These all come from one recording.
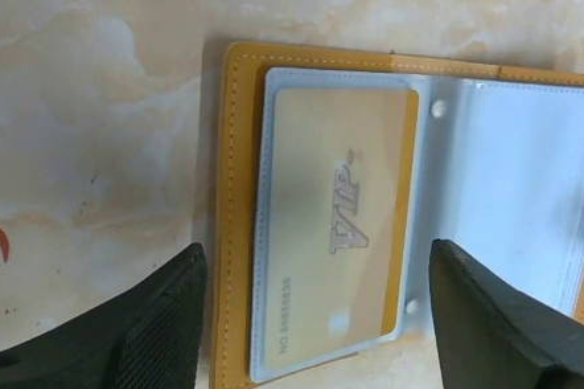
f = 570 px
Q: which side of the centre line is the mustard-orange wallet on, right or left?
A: Right.
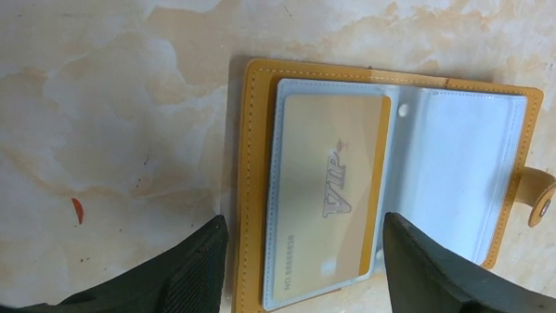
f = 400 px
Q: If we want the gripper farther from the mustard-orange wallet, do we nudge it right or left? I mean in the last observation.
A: Left.
